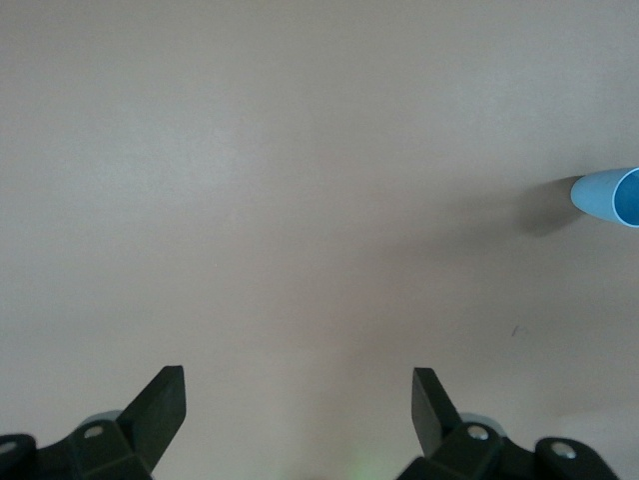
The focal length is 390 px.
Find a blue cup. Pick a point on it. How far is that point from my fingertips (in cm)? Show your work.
Where the fingertips would meet: pixel (298, 390), depth ≈ 16.4 cm
Blue cup: pixel (606, 194), depth ≈ 51.1 cm
Forward = object depth − fingertip depth = 51.1 − 16.4 = 34.7 cm
Right of the fingertips ≈ 38.9 cm
Down from the fingertips ≈ -12.9 cm
Distance = √(forward² + right² + down²) = √(34.7² + 38.9² + (-12.9)²) = 53.7 cm
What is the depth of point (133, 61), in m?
0.548
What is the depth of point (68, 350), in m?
0.631
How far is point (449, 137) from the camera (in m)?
0.576
